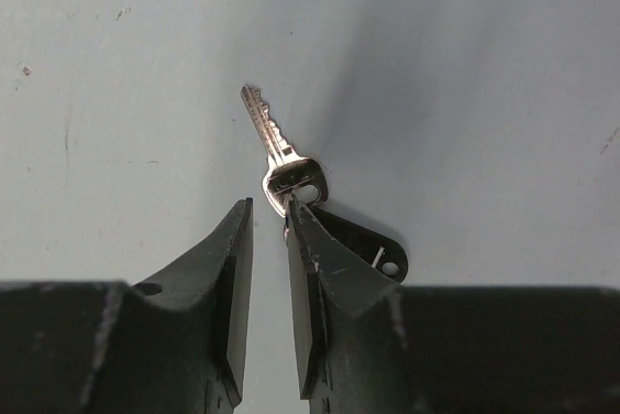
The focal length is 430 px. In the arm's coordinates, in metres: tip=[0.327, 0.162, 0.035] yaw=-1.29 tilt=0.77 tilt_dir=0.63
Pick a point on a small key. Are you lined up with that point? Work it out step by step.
Small key: at (291, 172)
Spot straight below the gripper: (286, 196)
Offset right in the image: about 0.002 m
Offset up in the image: about 0.010 m
Image right, in the arm's axes = (cos(yaw), sin(yaw)) = (cos(-1.29), sin(-1.29)) = (0.277, -0.961)
Image up, in the arm's axes = (-sin(yaw), cos(yaw)) = (0.961, 0.277)
Move = offset right * image right + offset up * image up = 0.002 * (0.277, -0.961) + 0.010 * (0.961, 0.277) = (0.010, 0.001) m
Goal = tip + move = (0.327, 0.162) + (0.010, 0.001) = (0.337, 0.163) m
Distance to move = sqrt(0.010^2 + 0.001^2) = 0.010 m
Lined up (within 0.02 m)? 0.010 < 0.02, so yes
